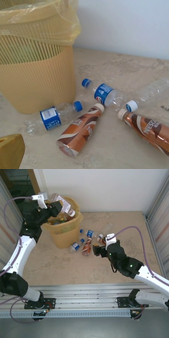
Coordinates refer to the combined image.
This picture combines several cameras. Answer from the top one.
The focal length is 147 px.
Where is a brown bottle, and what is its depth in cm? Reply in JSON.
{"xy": [79, 132], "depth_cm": 34.4}
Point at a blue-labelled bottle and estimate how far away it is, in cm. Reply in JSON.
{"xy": [52, 117], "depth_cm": 38.2}
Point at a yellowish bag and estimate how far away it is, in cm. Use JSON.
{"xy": [33, 22], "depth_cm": 24.3}
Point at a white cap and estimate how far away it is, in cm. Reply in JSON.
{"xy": [131, 106], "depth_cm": 41.0}
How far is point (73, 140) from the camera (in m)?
0.328
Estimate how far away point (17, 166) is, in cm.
8.8
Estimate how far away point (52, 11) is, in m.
0.246
